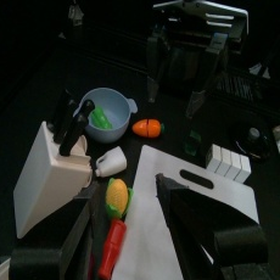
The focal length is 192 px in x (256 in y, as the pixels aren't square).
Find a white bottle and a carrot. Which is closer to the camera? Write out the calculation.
White bottle: at (110, 162), depth: about 40.4 cm
Carrot: at (148, 126), depth: about 47.7 cm
Compare the depths: 40.4 < 47.7
Closer to the camera: white bottle
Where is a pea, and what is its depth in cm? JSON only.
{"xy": [102, 121], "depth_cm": 45.7}
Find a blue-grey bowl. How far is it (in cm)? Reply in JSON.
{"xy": [113, 101], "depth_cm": 50.3}
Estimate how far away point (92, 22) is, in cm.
79.0
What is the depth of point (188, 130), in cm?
53.1
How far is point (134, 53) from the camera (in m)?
0.722
